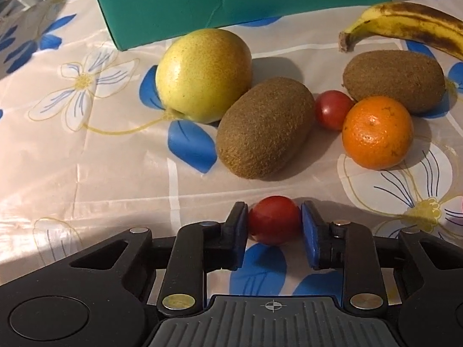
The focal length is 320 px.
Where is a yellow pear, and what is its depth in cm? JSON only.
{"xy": [203, 73], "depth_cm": 17.3}
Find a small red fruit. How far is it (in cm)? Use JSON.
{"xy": [274, 223], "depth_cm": 13.6}
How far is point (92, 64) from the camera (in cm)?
25.7
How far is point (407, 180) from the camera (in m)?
0.179
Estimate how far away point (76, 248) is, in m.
0.155
